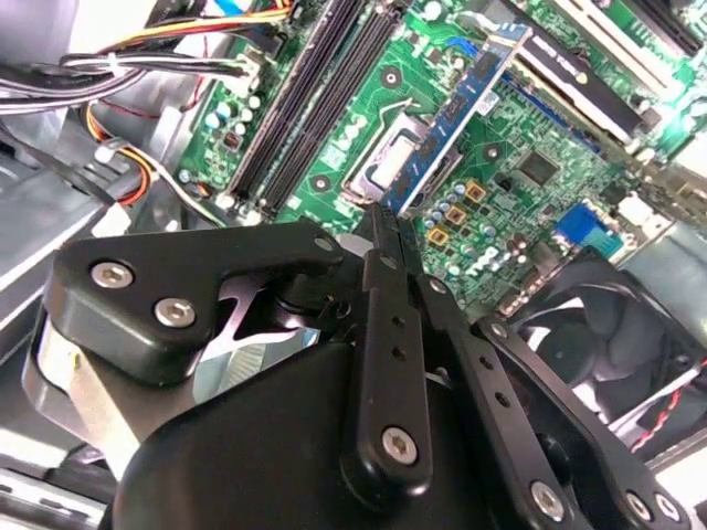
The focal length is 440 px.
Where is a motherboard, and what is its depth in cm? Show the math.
Pixel: (526, 127)
Endpoints: (181, 159), (678, 159)
Size in pixels = 678 − 181 = 497 px
Real size ≈ 30.3 cm
Distance = focal length × real size ÷ size in pixels = 440 × 30.3 ÷ 497 = 26.8 cm
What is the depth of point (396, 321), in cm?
9.7
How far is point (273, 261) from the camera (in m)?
0.101
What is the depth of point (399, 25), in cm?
22.7
